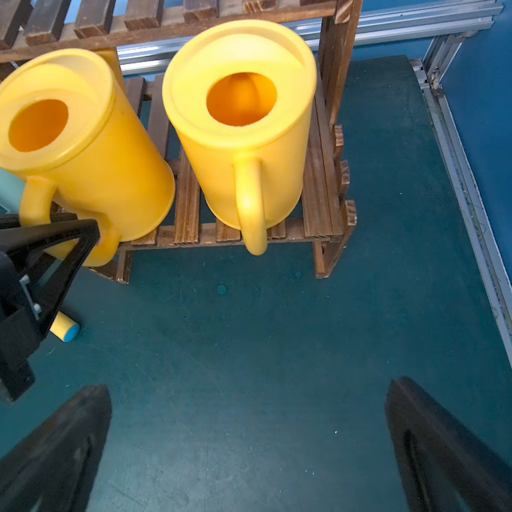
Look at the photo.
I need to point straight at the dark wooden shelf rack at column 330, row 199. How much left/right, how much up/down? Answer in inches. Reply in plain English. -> Lining the jaws up with the dark wooden shelf rack at column 330, row 199 requires a translation of 3.3 inches right and 0.3 inches up.
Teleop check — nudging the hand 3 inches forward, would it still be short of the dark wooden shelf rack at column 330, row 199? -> Yes.
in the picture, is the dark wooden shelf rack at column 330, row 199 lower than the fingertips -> No.
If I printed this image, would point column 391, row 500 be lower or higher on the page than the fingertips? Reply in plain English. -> In the image, point column 391, row 500 appears lower than the fingertips.
